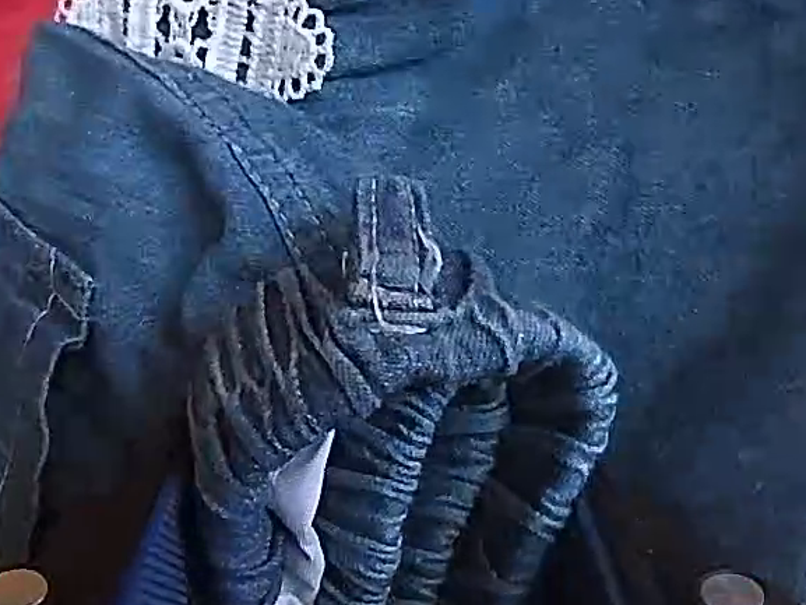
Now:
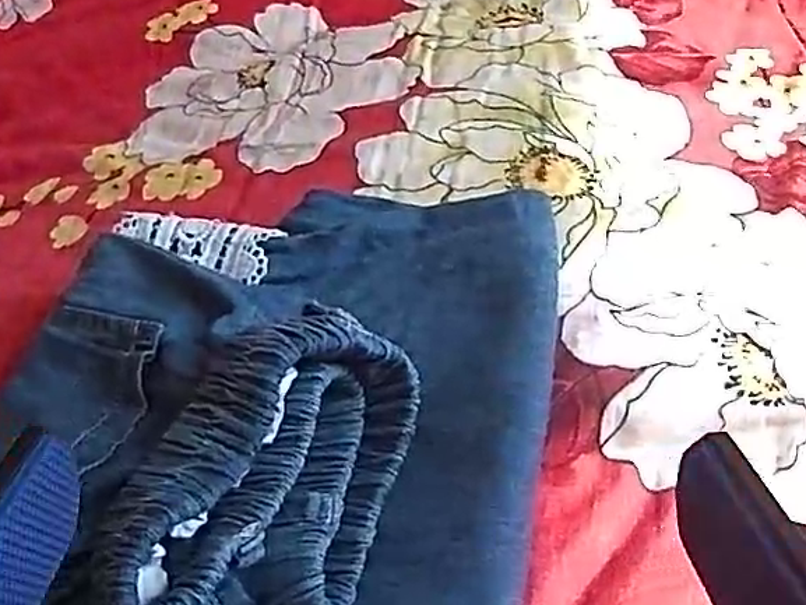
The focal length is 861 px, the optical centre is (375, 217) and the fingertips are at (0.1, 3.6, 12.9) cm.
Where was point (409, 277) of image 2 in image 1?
[627, 48]
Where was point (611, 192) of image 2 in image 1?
out of view
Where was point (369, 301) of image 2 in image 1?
[542, 117]
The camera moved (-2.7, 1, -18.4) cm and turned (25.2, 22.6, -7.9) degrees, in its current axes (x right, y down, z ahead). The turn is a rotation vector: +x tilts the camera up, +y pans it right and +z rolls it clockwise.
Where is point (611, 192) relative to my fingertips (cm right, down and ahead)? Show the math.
Match in image 1: out of view, so can't triangulate
Depth ≈ 36.1 cm
Right of the camera ≈ 10.1 cm
Down from the camera ≈ -1.1 cm
From the fingertips = (right, down, depth) - fingertips = (10.1, -1.1, 36.1) - (0.1, 3.6, 12.9) = (10.0, -4.7, 23.2) cm
Between the fingers? no
